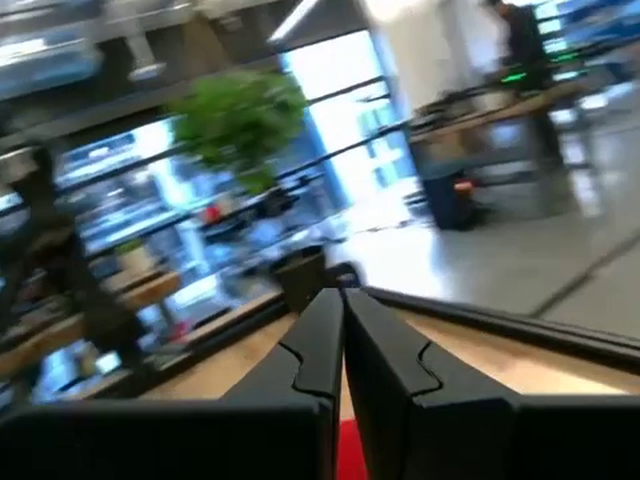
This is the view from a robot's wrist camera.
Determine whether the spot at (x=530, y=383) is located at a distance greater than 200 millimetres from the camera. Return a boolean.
true
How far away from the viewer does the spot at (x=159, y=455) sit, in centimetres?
3.6 centimetres
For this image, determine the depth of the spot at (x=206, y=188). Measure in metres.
4.561 metres
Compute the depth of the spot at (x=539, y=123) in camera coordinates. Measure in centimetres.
314.2 centimetres
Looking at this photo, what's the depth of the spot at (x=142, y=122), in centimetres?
437.6 centimetres
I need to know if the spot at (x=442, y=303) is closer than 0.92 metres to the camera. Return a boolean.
true
